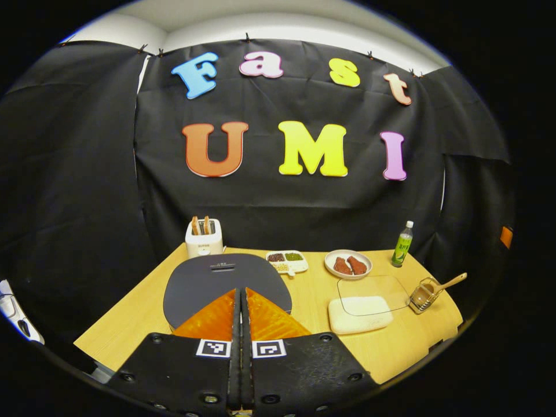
Operator: depth from camera for the point at (229, 82)
Robot: 683 mm
Operator: what depth is the point at (251, 154) at
Robot: 807 mm
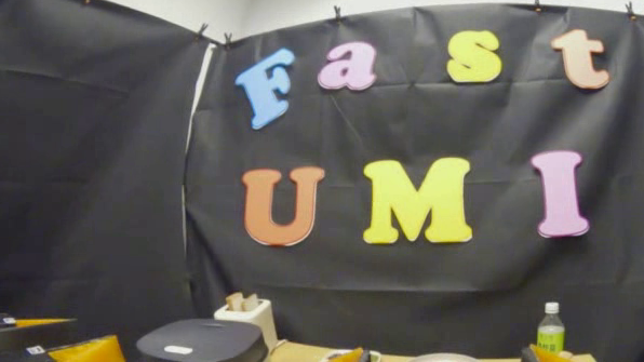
Operator: depth from camera for the point at (410, 81)
Robot: 1127 mm
Operator: what depth is the point at (330, 153) at
Robot: 1194 mm
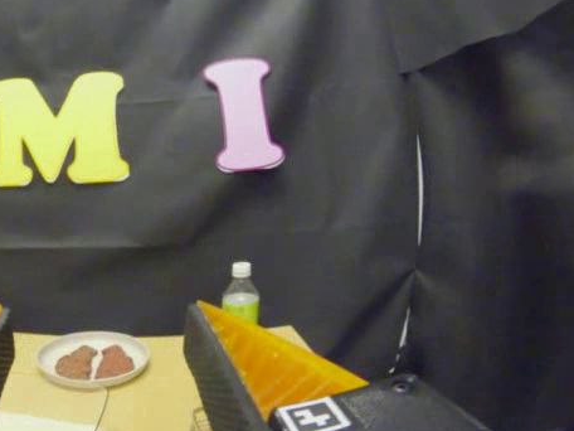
Operator: depth from camera for the point at (71, 282)
Robot: 835 mm
Operator: what depth is the point at (315, 377) at
Robot: 110 mm
